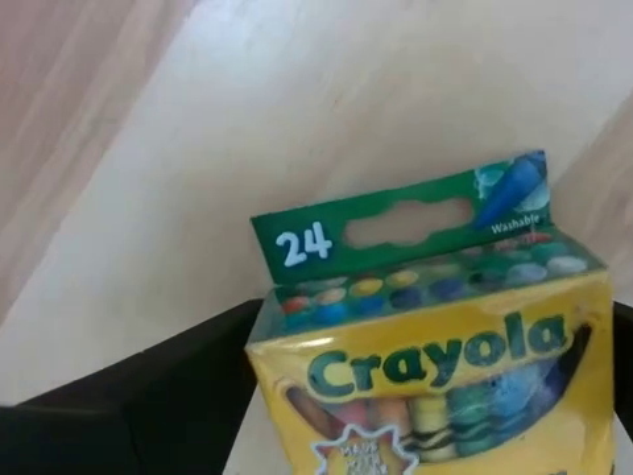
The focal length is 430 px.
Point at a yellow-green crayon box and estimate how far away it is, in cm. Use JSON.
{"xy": [427, 348], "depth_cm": 8.0}
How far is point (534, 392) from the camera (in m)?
0.084
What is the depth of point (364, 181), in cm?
10.0
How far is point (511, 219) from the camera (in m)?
0.101
